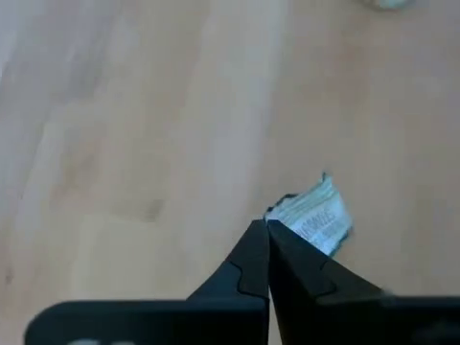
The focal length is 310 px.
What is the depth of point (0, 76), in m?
0.206
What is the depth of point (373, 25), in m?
0.163
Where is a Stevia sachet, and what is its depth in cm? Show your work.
Position in the image: (317, 219)
Endpoints: (291, 193), (350, 228)
Size in pixels = √((350 − 291)² + (228 − 193)²) = 69 px
Real size ≈ 3.2 cm
Distance from the camera = focal length × real size / size in pixels = 310 × 3.2 / 69 = 14.4 cm
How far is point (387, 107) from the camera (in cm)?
15.4
